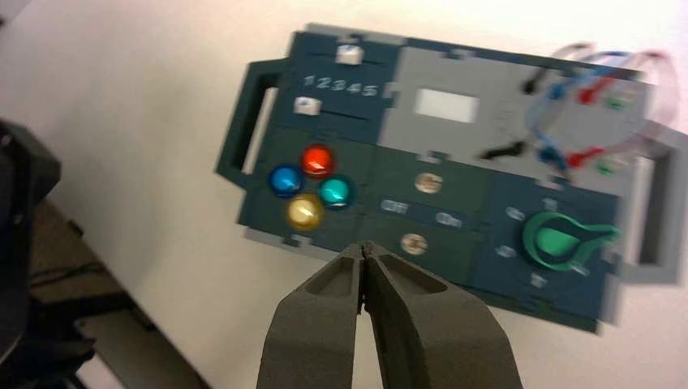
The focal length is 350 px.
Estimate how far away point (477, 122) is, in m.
0.301
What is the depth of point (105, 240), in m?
0.431
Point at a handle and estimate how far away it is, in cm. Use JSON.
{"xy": [266, 70], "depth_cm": 33.9}
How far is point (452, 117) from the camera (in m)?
0.305
